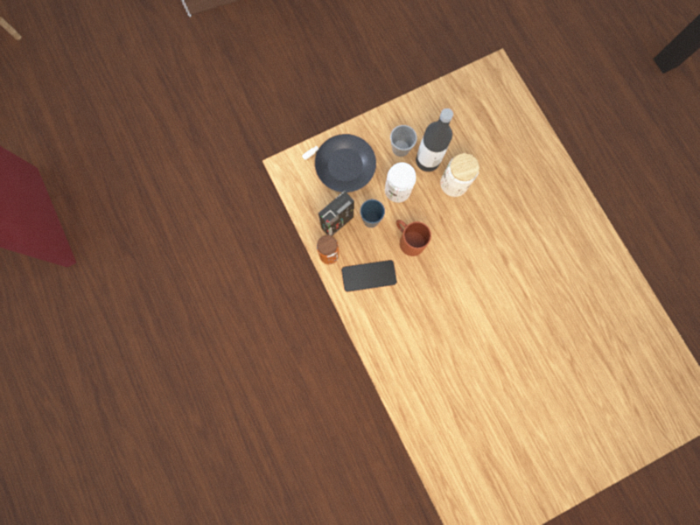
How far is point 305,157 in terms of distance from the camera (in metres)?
1.500

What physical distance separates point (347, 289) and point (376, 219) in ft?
0.756

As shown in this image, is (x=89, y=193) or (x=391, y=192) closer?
(x=391, y=192)

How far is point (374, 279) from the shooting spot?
1.437 meters

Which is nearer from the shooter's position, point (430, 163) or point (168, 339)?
point (430, 163)

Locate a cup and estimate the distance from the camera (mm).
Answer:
(372, 213), 1478 mm

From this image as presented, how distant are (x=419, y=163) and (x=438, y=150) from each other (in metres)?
0.140

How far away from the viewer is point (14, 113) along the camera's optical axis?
2273 millimetres

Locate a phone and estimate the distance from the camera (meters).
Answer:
(368, 276), 1.439 meters

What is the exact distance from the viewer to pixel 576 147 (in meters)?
2.251

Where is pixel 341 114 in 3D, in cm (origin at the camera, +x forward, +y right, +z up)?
(227.7, -3.9, 69.2)

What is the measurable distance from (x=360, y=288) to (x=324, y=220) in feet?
0.794

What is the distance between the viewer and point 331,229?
4.561 ft

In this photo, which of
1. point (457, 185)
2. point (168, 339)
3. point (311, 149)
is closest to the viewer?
point (457, 185)

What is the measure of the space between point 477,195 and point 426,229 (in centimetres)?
23.2

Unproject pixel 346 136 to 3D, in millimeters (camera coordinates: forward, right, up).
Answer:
(1509, -12, 388)

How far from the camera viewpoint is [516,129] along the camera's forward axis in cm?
153.3

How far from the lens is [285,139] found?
225.4 cm

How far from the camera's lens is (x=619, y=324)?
4.673 feet

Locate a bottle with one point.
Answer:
[435,143]
